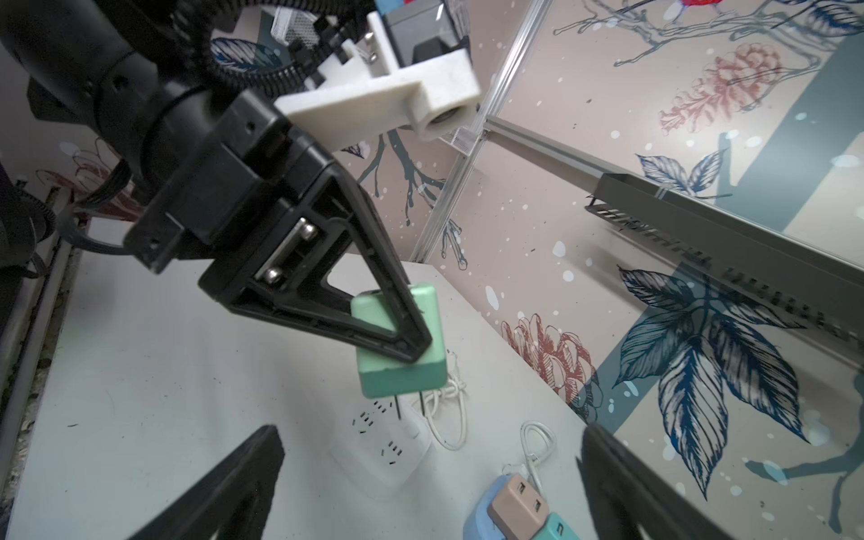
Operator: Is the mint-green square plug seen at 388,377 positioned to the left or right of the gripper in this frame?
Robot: left
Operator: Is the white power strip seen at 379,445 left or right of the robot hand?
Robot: left
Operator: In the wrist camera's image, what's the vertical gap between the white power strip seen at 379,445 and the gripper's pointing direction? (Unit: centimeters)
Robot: down by 21.3 cm
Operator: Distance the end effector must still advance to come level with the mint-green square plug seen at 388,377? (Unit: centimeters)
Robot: 3.9 cm
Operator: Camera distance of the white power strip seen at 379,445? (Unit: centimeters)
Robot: 31.7 cm
